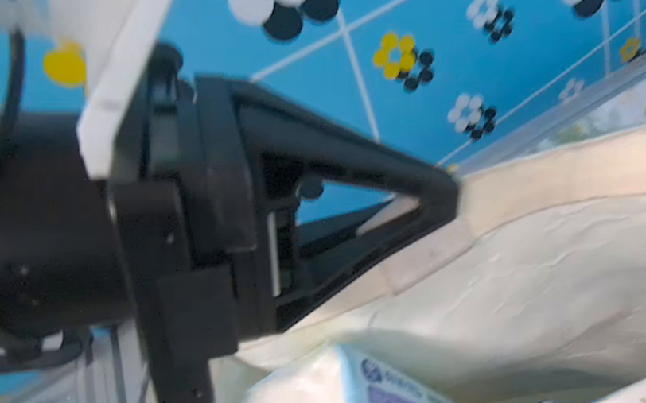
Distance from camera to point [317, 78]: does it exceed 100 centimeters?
no
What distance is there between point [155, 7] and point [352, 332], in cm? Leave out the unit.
13.5
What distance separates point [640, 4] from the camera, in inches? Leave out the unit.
24.1
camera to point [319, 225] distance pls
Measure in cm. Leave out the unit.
20.8
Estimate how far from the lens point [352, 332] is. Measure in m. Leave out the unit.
0.229
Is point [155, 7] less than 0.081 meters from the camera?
no
